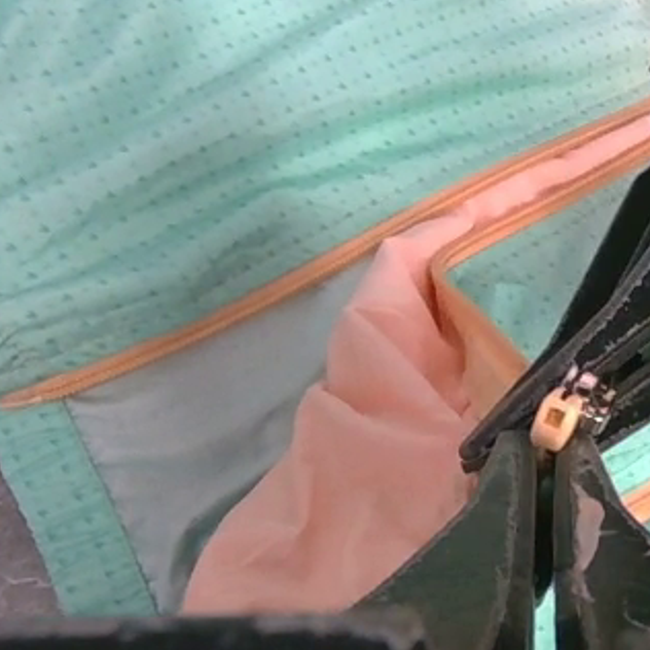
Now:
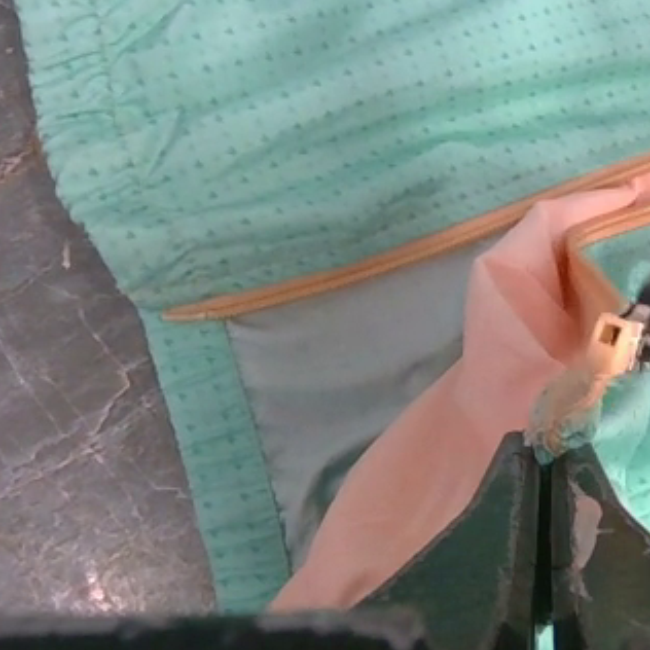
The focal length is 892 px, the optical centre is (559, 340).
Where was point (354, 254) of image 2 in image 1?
[191, 313]
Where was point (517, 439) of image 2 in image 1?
moved
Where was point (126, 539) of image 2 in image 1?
out of view
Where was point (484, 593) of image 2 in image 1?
on the gripper
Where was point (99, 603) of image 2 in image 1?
out of view
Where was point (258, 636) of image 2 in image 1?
on the gripper
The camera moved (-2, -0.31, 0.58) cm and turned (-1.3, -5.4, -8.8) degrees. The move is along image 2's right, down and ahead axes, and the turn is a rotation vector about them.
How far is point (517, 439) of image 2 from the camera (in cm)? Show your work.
Same point in image 1: it moved, so can't triangulate
Depth ≈ 14.5 cm
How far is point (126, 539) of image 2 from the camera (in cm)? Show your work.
Same point in image 1: out of view, so can't triangulate
Depth ≈ 23.9 cm
